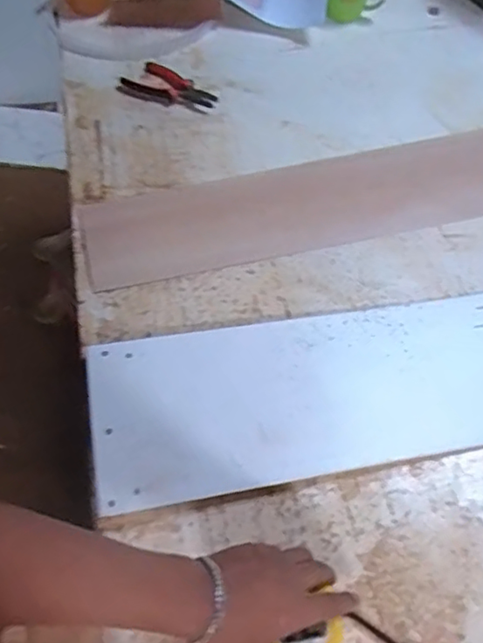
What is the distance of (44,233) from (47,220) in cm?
4.8

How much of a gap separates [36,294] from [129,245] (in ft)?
3.183

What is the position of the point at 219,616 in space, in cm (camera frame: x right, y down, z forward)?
(-1.7, 22.6, 47.3)

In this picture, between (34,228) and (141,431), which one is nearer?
(141,431)

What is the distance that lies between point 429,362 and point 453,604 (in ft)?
0.867

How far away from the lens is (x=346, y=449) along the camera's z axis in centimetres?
66.6

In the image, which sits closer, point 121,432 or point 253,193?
point 121,432

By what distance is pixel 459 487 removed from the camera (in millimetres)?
658

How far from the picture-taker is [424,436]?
0.684 metres

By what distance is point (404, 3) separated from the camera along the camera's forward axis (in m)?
1.178

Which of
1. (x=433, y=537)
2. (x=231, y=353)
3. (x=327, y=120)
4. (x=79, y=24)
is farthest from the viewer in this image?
(x=79, y=24)

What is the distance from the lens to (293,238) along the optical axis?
0.816 metres

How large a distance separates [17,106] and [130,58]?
127.0 centimetres

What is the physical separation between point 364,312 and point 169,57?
24.03 inches

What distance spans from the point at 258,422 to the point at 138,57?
697mm

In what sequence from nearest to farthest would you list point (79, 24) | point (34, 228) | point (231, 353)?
point (231, 353), point (79, 24), point (34, 228)

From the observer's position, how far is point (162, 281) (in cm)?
77.9

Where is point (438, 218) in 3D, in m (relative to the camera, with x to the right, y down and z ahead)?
(0.291, -0.153, 0.860)

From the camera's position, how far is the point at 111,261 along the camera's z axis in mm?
786

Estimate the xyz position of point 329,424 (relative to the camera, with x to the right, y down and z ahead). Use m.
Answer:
(0.100, 0.114, 0.677)

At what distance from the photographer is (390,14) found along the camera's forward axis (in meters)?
1.147

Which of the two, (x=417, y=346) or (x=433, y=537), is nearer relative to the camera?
(x=433, y=537)

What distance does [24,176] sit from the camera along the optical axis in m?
1.905
